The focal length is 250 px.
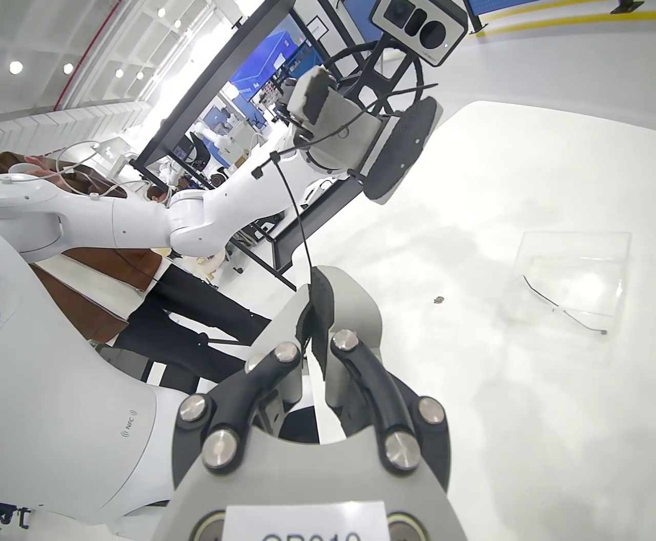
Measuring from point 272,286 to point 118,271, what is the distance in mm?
1165

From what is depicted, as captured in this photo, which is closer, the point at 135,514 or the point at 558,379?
the point at 558,379

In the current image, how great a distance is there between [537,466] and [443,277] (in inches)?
9.10

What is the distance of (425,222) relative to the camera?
0.45 meters

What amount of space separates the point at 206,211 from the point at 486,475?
484 mm

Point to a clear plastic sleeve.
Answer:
(569, 277)

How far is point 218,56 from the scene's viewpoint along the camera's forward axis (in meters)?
0.78

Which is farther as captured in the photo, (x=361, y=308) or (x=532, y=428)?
(x=532, y=428)

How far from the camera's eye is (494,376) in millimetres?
250

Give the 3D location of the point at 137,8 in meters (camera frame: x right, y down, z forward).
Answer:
(-2.381, -3.341, 2.832)

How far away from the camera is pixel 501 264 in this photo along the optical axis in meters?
0.31

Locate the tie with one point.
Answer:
(301, 223)

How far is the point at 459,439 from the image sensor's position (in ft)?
0.78

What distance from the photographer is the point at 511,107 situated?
1.530ft

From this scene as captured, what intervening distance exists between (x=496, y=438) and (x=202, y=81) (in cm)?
113.7

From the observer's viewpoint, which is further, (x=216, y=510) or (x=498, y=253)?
(x=498, y=253)

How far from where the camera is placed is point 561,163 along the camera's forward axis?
330mm

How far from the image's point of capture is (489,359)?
0.861 feet

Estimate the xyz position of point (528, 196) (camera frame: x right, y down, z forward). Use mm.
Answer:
(301, -98, 340)
